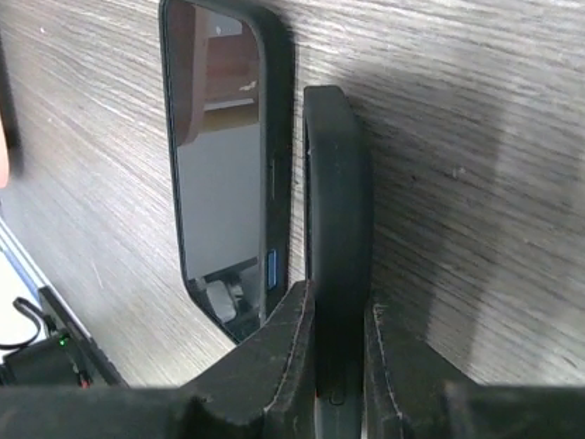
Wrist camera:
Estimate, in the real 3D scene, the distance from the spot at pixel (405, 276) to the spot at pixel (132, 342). roughly 12.7 in
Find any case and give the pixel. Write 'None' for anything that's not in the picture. (338, 177)
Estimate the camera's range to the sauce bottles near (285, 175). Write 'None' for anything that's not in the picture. None
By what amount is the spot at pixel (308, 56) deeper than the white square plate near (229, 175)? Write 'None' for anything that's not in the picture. None
